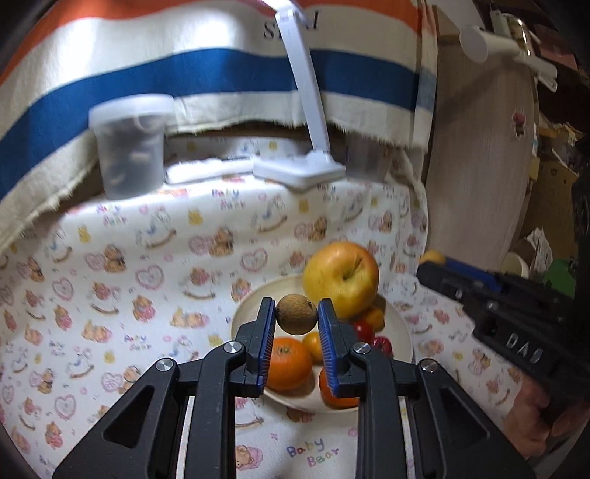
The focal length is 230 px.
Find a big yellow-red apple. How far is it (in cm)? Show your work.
Position in the image: (341, 278)
Edges: (310, 258), (375, 297)
Apparent size = √((375 - 310)² + (297 - 258)²) = 76 px
Physical size ≈ 8.6 cm
Depth = focal length × physical size / apparent size = 230 × 8.6 / 76 = 26.0 cm
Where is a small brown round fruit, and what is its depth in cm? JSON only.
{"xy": [297, 313], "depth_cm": 11.9}
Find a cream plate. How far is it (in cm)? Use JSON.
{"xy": [402, 334], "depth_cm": 22.4}
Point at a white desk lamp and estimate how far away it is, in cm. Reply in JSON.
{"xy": [301, 171], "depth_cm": 25.8}
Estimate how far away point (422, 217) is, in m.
0.383
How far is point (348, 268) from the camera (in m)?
0.238
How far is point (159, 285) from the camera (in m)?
0.235
